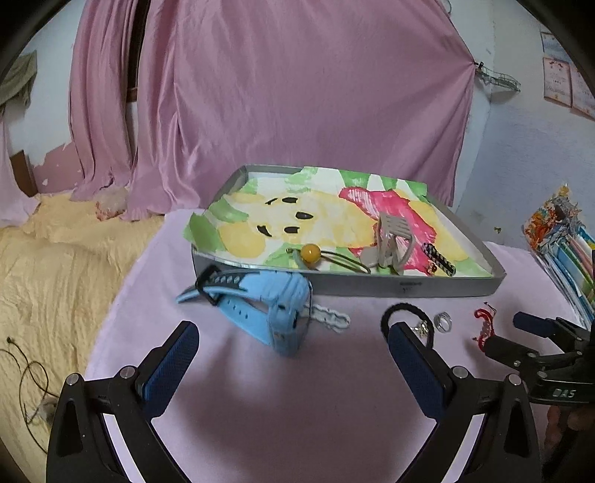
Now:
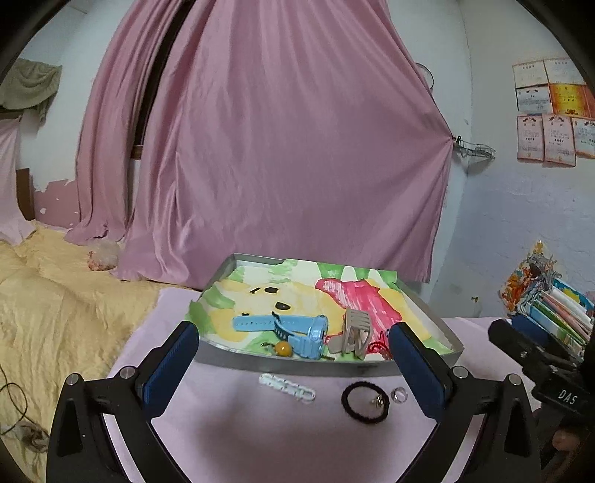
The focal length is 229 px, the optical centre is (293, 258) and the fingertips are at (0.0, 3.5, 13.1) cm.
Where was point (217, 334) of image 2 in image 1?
[227, 251]
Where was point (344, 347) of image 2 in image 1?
[381, 258]
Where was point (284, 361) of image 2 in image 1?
[311, 276]
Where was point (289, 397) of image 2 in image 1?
[318, 326]
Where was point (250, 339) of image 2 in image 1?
[268, 253]
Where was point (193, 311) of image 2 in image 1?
[195, 224]
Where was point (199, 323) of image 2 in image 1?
[204, 239]
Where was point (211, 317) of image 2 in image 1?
[220, 232]
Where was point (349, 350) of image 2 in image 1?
[386, 263]
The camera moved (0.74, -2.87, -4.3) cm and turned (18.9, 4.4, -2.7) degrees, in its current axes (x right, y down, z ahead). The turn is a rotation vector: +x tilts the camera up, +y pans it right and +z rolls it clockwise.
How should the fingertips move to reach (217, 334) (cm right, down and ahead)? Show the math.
Match in image 1: (227, 251)
Lens distortion: too large to triangulate
Depth ≈ 23.7 cm
Right of the camera ≈ -8.6 cm
Down from the camera ≈ 8.5 cm
From the fingertips = (right, down, depth) − fingertips = (-8.6, 8.5, 23.7) − (0.0, 3.5, 13.1) = (-8.6, 5.0, 10.6) cm
Between the fingers? no
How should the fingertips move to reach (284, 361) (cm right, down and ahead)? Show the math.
Match in image 1: (311, 276)
Lens distortion: small
With the camera's turn undone = (311, 276) rotated by (-18.9, -4.4, 2.7) degrees = (291, 357)
Shift in x = 291 − 284 = 7 px, too small to triangulate
Depth ≈ 19.8 cm
Right of the camera ≈ -0.8 cm
Down from the camera ≈ 9.6 cm
From the fingertips = (right, down, depth) − fingertips = (-0.8, 9.6, 19.8) − (0.0, 3.5, 13.1) = (-0.8, 6.1, 6.7) cm
Between the fingers? no
